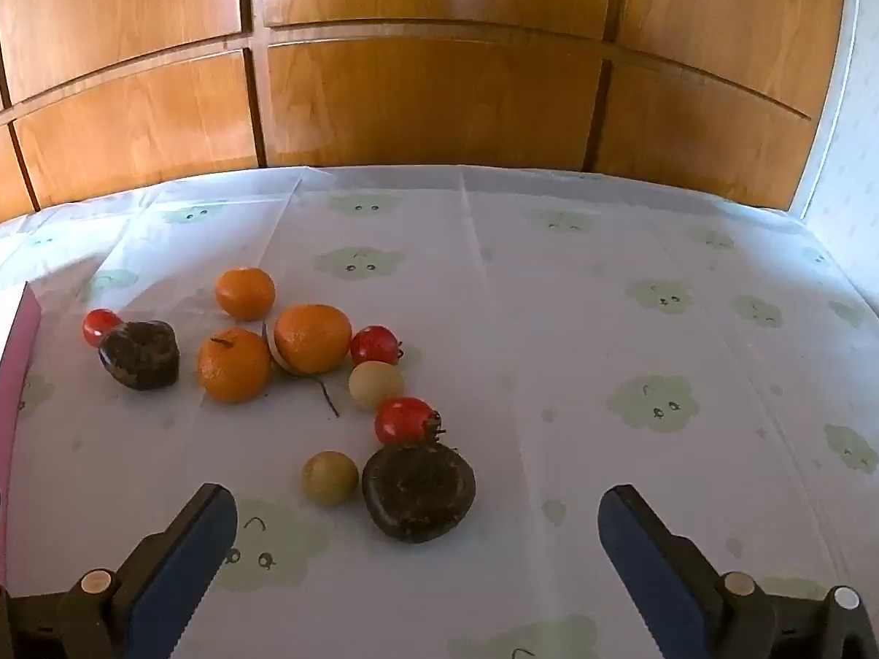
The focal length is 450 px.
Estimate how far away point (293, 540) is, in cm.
17.2
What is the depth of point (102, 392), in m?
0.218
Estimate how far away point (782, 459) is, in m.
0.200
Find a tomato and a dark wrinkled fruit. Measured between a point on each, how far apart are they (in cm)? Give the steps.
Tomato: pixel (375, 344), depth ≈ 23.5 cm
Dark wrinkled fruit: pixel (140, 354), depth ≈ 21.0 cm
Offset across the image ≈ 12.8 cm
Depth offset = 23.5 − 21.0 = 2.5 cm
Total distance = √(offset across the image² + depth offset²) = √(12.8² + 2.5²) = 13.0 cm
